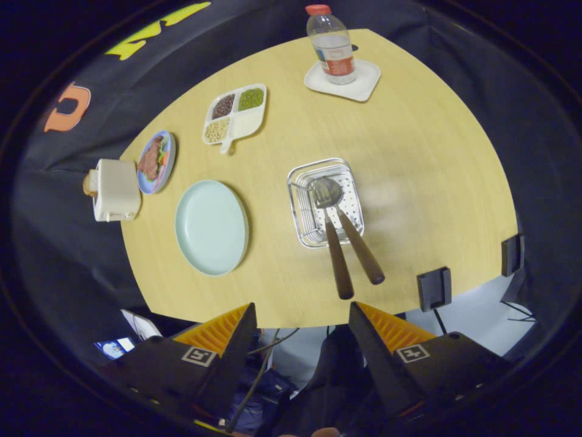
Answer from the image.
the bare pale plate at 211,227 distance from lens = 389 mm
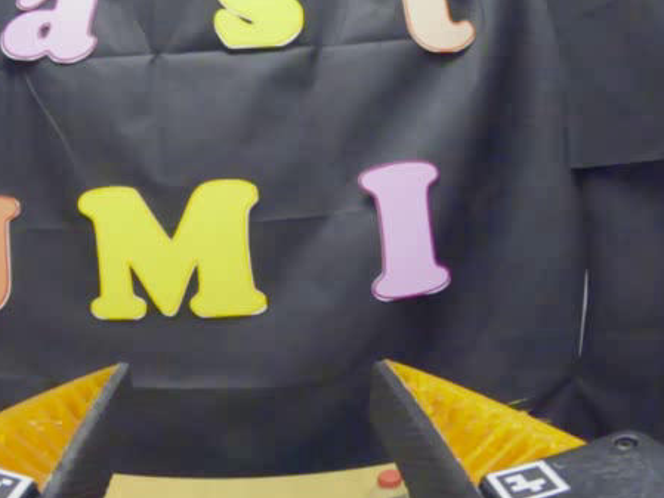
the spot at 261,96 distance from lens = 863 mm
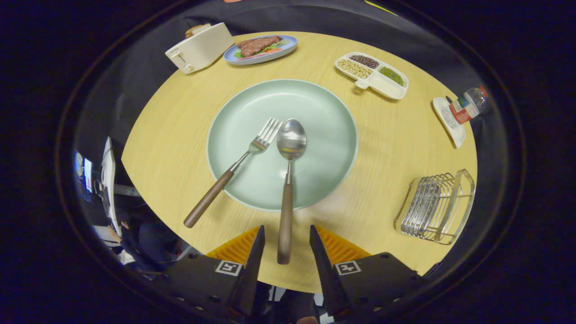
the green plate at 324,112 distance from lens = 201 mm
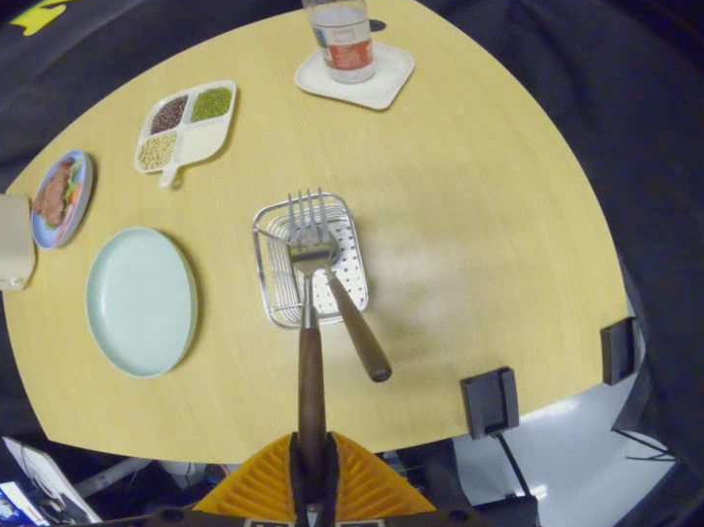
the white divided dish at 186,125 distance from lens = 354 mm
